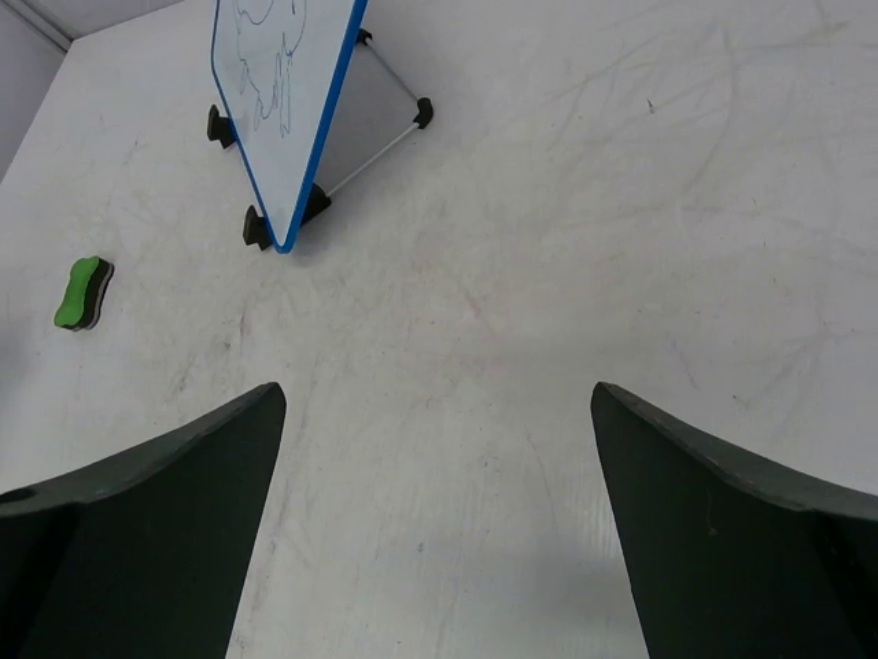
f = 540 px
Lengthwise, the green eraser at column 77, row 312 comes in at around 74 millimetres.
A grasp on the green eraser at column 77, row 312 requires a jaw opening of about 34 millimetres.
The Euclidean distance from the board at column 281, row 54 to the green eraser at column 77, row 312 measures 310 millimetres.
